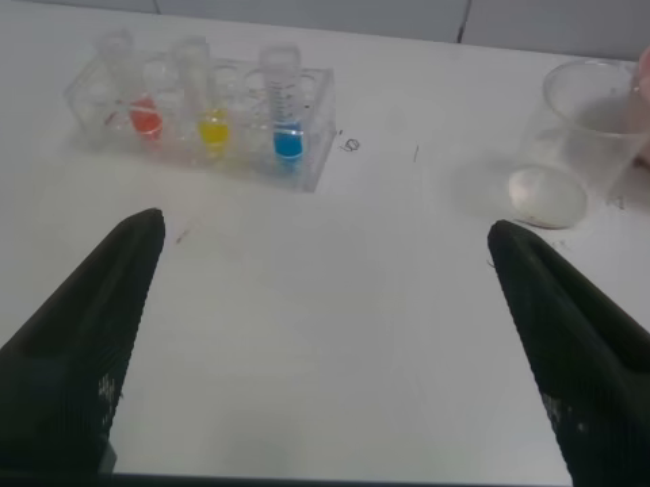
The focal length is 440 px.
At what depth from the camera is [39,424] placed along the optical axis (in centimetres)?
6.0

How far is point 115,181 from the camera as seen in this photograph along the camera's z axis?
42.3 centimetres

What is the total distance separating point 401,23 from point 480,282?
0.34 meters

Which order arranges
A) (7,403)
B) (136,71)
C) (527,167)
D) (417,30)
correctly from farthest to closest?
(417,30), (136,71), (527,167), (7,403)

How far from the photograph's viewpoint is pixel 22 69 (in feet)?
1.76

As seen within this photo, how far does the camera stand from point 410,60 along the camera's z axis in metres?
0.51

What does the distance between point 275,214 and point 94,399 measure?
32.3 centimetres

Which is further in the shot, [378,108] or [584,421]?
[378,108]

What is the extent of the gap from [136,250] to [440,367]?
0.870ft

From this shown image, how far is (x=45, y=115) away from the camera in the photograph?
0.48 metres

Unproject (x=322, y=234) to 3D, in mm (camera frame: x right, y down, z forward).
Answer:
(-2, -8, 381)

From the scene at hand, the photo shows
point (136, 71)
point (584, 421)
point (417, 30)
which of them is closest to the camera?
point (584, 421)

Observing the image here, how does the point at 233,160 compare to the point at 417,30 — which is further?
the point at 417,30

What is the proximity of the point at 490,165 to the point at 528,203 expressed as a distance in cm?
5.2

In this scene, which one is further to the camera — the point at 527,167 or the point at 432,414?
the point at 527,167

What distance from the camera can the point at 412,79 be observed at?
0.49 metres

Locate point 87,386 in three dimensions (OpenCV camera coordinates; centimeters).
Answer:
(-4.2, 2.5, 7.4)

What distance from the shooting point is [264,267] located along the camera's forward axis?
36.4 centimetres

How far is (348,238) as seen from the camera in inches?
14.89

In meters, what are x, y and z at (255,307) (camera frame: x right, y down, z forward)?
(-0.055, 0.051, 0.344)

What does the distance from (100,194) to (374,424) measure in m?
0.33

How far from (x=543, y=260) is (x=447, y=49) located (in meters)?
0.48

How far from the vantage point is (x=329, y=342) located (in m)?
0.33
